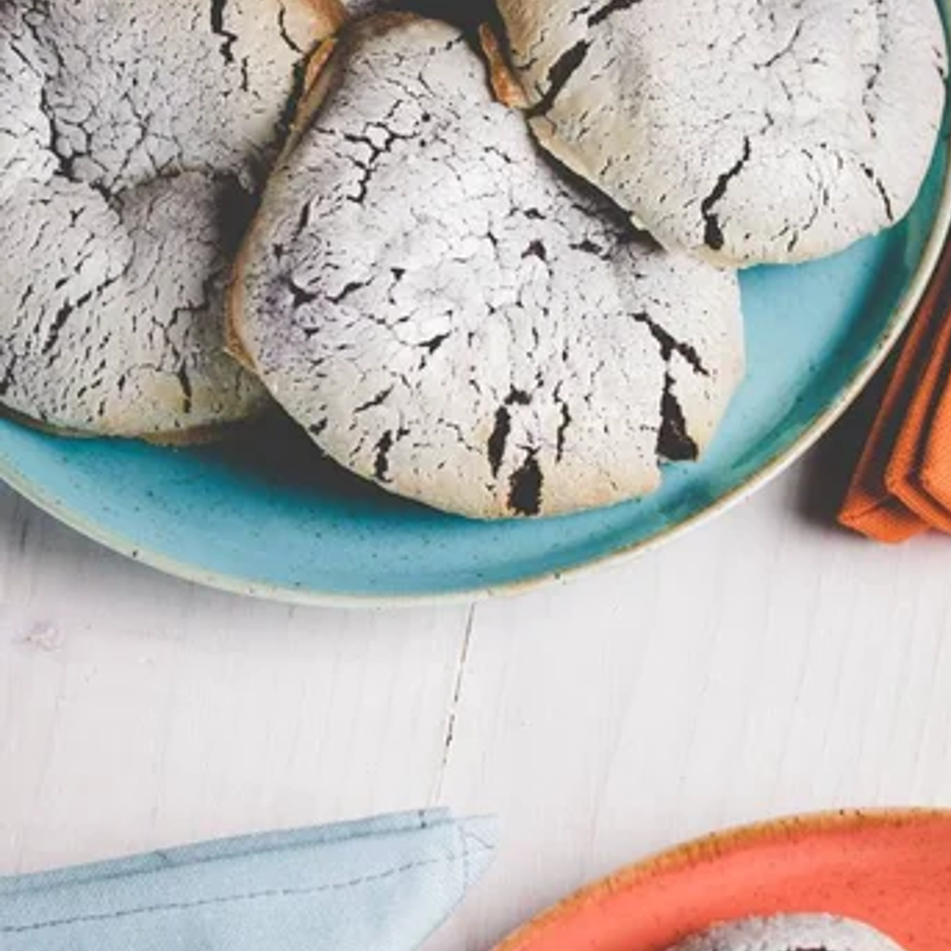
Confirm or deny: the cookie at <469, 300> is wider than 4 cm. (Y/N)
Y
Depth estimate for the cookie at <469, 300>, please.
About 52.9 cm.
